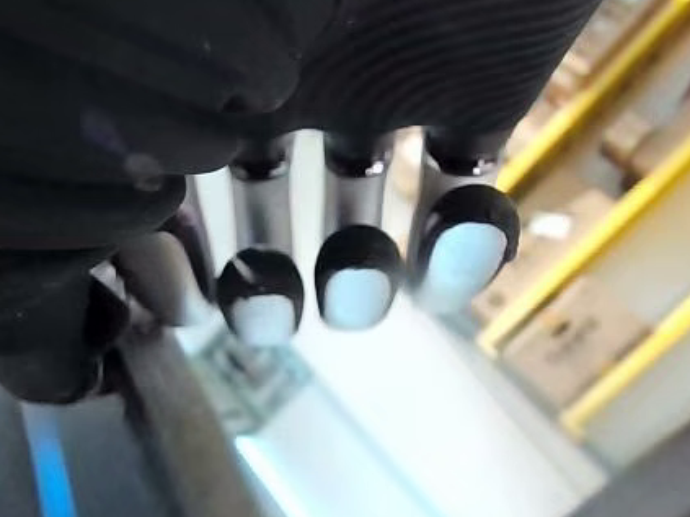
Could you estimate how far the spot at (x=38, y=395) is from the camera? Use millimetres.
Approx. 116 mm
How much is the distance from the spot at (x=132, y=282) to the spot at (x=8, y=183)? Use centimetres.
Approx. 4.9 cm
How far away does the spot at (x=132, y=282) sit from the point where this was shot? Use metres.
Approx. 0.104 m
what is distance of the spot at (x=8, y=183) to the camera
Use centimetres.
Approx. 5.7 cm
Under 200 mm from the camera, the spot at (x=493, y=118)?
Yes
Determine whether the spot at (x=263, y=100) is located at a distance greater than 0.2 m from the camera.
No
